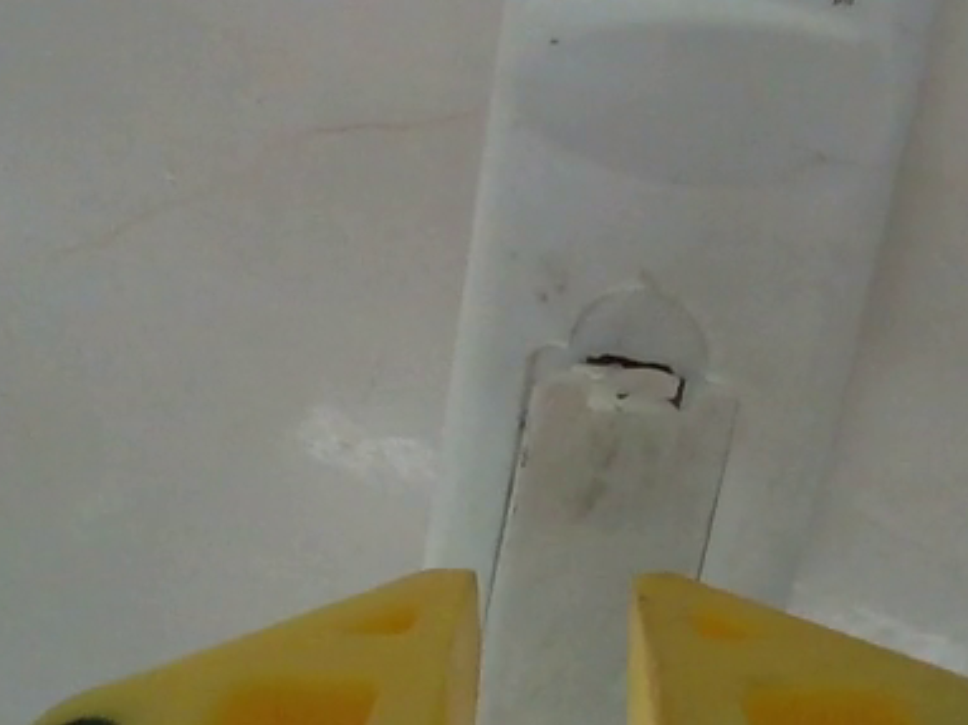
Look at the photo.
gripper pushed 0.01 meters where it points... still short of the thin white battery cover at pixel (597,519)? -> yes
